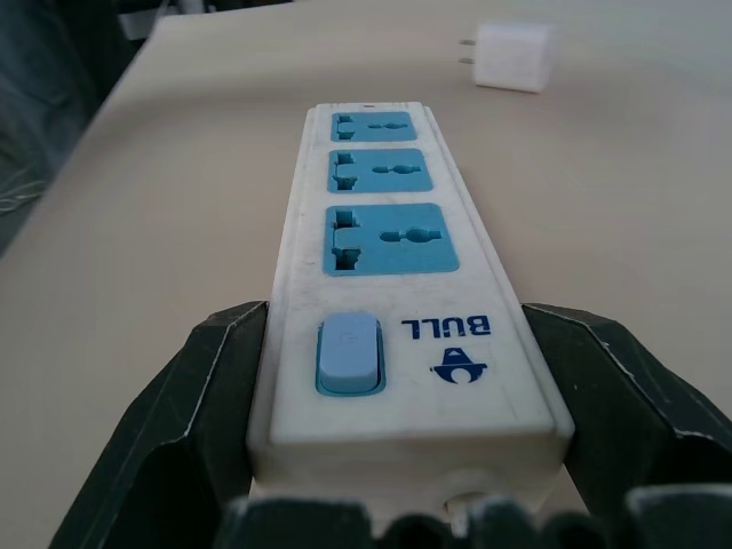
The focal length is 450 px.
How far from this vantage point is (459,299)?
3.70 inches

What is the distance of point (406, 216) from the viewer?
0.401ft

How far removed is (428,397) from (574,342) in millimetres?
26

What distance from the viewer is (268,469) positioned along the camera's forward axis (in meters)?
0.07

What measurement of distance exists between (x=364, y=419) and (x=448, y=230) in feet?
0.20

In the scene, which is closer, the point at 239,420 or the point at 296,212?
the point at 239,420

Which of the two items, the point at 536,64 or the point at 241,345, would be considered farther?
the point at 536,64

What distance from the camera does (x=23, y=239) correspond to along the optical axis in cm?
18.9

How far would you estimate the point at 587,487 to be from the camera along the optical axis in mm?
70

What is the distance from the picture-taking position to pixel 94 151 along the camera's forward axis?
0.822 ft

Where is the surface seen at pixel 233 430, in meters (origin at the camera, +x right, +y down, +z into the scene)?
(-0.019, 0.024, 0.068)

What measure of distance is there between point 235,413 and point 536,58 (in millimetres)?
265

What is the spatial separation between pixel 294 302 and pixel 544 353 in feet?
0.16

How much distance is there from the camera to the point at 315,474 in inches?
2.86

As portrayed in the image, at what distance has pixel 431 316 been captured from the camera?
90 millimetres

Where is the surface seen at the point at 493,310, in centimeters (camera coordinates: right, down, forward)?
(2.7, 0.7, 9.1)

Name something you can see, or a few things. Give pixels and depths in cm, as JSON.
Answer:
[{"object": "blue switch", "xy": [349, 353], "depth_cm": 7.8}]

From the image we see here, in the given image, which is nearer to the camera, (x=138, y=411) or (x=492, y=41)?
(x=138, y=411)
